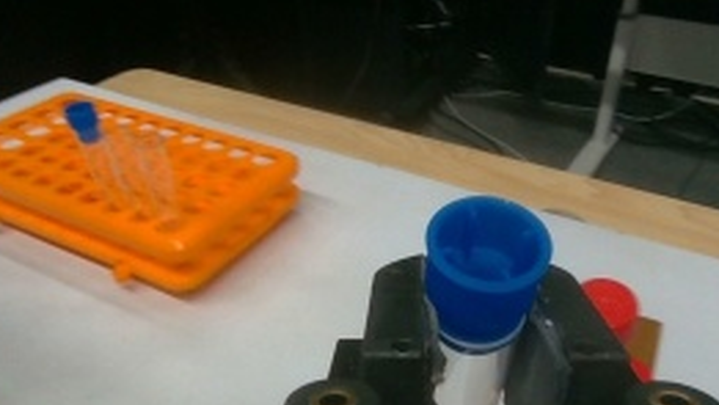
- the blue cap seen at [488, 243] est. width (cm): 1.3
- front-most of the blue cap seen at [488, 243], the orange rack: blue cap
